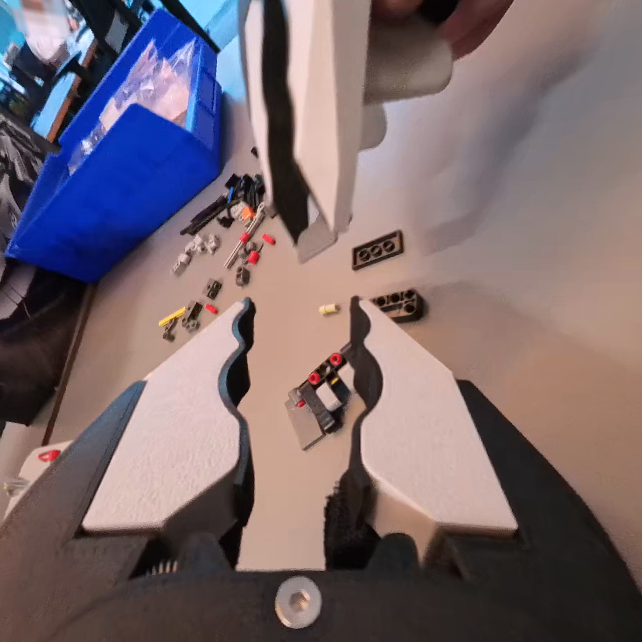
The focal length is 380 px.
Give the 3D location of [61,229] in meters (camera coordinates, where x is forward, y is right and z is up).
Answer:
(0.427, -0.302, 0.104)

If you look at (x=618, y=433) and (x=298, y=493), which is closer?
(x=618, y=433)

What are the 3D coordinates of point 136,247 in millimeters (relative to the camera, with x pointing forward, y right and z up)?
(477, -239, 92)

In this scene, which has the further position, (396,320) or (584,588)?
(396,320)

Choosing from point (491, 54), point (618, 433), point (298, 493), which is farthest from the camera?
point (491, 54)

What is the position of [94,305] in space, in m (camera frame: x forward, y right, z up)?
(0.485, -0.302, 0.018)

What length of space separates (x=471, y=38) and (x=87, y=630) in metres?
0.227

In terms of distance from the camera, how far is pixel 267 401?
23.4 cm

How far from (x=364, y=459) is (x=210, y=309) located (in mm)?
260

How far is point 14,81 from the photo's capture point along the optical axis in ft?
9.615

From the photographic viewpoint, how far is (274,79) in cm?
15.2

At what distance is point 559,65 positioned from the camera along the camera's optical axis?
8.40 inches

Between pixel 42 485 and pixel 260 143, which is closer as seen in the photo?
pixel 42 485

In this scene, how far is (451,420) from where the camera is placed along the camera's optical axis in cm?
8.2

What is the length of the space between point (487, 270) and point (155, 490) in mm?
173

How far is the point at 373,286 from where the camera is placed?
0.735ft

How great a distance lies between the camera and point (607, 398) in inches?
5.49

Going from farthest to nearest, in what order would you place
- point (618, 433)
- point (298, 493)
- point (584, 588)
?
point (298, 493) > point (618, 433) > point (584, 588)

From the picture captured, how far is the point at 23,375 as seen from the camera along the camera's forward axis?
0.420 m

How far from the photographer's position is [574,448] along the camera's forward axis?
138mm

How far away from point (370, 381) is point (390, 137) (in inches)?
8.84

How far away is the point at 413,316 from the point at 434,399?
10.8 cm
